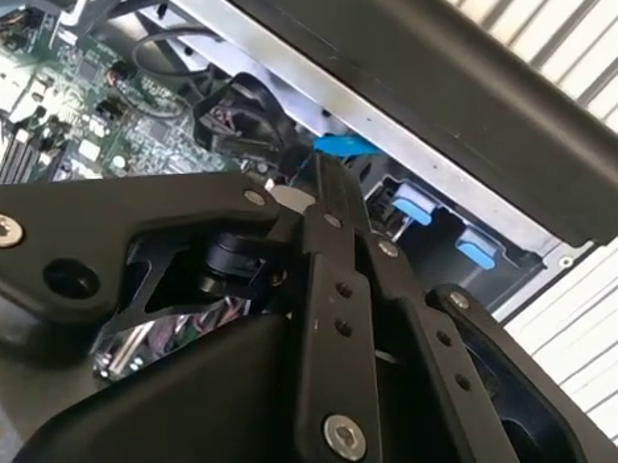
Measured in 3D, the distance from point (98, 132) to point (538, 36) is 11.5 inches.
Measured in 3D, the distance from point (243, 238) to point (175, 99) is 10.1 inches.
The range from the camera to point (538, 36) is 11.8 inches.
The vector from point (287, 250) to point (407, 355) has a length of 1.4 inches.
The photo places point (36, 318) at a depth of 2.6 inches.
The estimated depth of point (287, 250) from the camera is 4.5 inches.
Point (98, 132) sits 14.1 inches from the camera.
